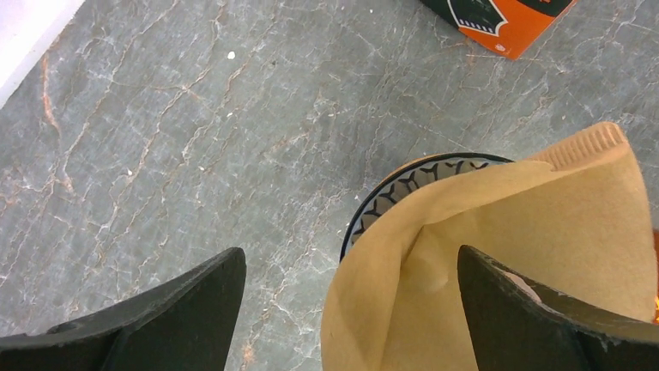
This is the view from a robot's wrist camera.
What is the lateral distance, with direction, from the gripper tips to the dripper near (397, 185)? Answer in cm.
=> 1.9 cm right
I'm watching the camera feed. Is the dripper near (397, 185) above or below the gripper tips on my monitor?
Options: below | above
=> above
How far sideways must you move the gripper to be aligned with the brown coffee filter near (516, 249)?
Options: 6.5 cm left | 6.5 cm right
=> 6.5 cm right
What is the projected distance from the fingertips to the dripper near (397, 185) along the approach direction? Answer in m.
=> 0.016 m
